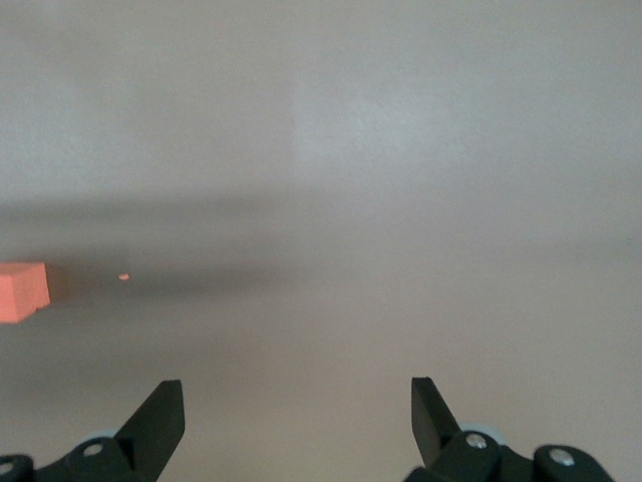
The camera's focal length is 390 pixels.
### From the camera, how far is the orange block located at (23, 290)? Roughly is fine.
486 millimeters.

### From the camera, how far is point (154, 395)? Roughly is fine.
144 millimeters.

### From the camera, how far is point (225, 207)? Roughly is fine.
517 millimeters.

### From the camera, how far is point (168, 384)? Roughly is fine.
156 millimeters.

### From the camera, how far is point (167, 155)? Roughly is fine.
499 millimeters.

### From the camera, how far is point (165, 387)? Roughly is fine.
143 millimeters.

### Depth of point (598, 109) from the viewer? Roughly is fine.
506 millimeters or so.

